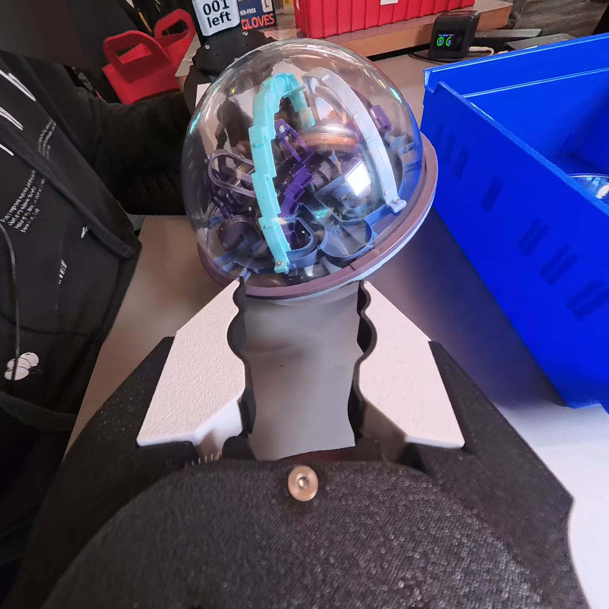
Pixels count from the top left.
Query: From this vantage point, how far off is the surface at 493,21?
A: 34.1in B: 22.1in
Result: B: 22.1in
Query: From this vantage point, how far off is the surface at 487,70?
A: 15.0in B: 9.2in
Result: B: 9.2in
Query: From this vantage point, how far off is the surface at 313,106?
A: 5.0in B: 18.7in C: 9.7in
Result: A: 5.0in
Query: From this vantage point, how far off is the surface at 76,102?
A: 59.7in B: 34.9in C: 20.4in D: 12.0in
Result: D: 12.0in
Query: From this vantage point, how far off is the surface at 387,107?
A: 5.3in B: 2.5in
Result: A: 5.3in
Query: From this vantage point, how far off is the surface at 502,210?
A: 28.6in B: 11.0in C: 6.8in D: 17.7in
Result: C: 6.8in
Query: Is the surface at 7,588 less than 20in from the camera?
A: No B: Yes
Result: B: Yes
